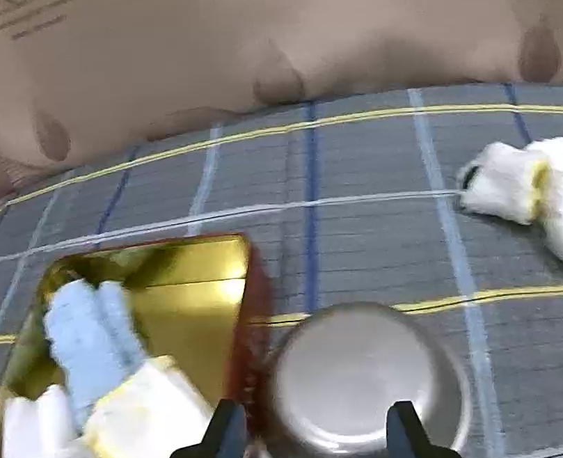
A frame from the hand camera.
Could you estimate how far the point at (280, 74) is from the camera?
A) 41.6cm B) 21.5cm
A
what is distance between the point at (280, 74) and the point at (510, 388)
A) 20.9cm B) 35.0cm C) 58.6cm
B
Tell me the distance from the viewpoint to the point at (510, 388).
A) 43.0cm B) 20.8cm
B
How far off is the point at (561, 292) from whoever took this picture?
A) 24.3cm B) 13.4cm
A
I'd like the distance from the camera to the point at (78, 395).
A) 23.8cm B) 14.0cm
A
